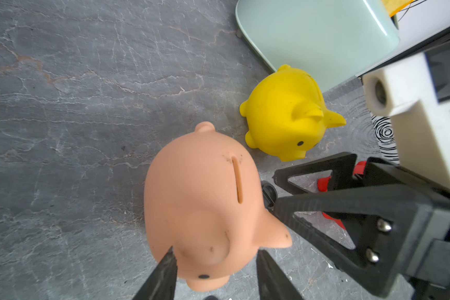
Relative to the gripper, where exactly is the yellow piggy bank: left/right, above/below, ahead/behind, in cm? A rough figure will do. Positive means right and down and forward.

(8, -4, 15)

